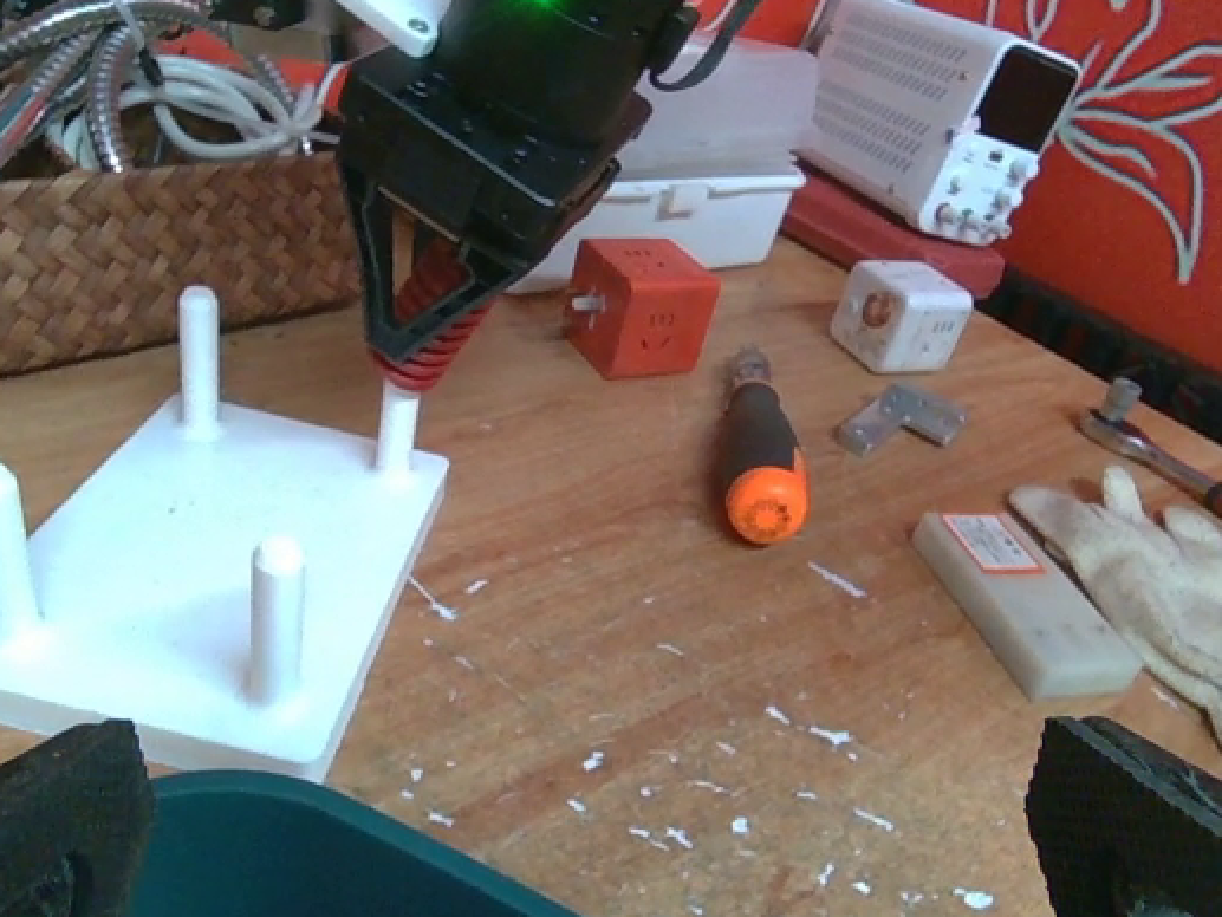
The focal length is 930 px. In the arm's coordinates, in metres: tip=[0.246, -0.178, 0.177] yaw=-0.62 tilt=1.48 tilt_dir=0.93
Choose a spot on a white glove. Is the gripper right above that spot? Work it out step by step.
White glove: pixel (1171, 587)
Going straight down, the gripper lands: below the picture
Error right in the picture ≈ 0.307 m
Error up in the picture ≈ 0.272 m
Picture right, in the arm's axes = (cos(yaw), sin(yaw)) = (cos(-0.62), sin(-0.62)) = (0.814, -0.581)
Picture up, in the arm's axes = (-sin(yaw), cos(yaw)) = (0.581, 0.814)
Move = error right × picture right + error up × picture up = 0.307 × (0.814, -0.581) + 0.272 × (0.581, 0.814) = (0.408, 0.043) m
Goal = tip + move = (0.246, -0.178) + (0.408, 0.043) = (0.654, -0.135) m
Length of the move = √(0.408² + 0.043²) = 0.410 m
Lined up (within 0.02 m)? 0.410 ≥ 0.02, so no
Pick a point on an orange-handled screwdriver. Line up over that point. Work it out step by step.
Orange-handled screwdriver: pixel (762, 464)
Going straight down, the gripper lands: below the picture
Error right in the picture ≈ 0.097 m
Error up in the picture ≈ 0.268 m
Picture right, in the arm's axes = (cos(yaw), sin(yaw)) = (cos(-0.62), sin(-0.62)) = (0.814, -0.581)
Picture up, in the arm's axes = (-sin(yaw), cos(yaw)) = (0.581, 0.814)
Move = error right × picture right + error up × picture up = 0.097 × (0.814, -0.581) + 0.268 × (0.581, 0.814) = (0.235, 0.162) m
Goal = tip + move = (0.246, -0.178) + (0.235, 0.162) = (0.481, -0.016) m
Length of the move = √(0.235² + 0.162²) = 0.285 m
Lined up already (within 0.02 m)? 0.285 ≥ 0.02, so no
